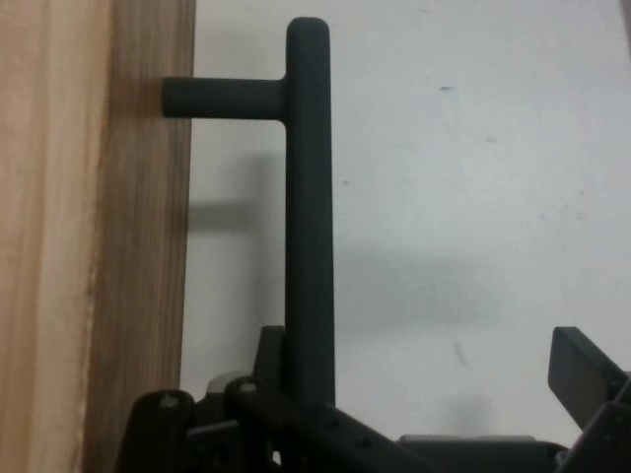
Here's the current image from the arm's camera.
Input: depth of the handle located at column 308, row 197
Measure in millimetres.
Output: Around 164 mm
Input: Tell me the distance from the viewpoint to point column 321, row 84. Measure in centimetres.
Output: Around 17.4 cm
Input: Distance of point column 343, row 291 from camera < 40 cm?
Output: Yes
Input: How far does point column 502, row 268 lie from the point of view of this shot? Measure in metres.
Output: Around 0.254 m
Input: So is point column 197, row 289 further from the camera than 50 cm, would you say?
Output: No
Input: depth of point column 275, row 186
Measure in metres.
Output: Around 0.263 m
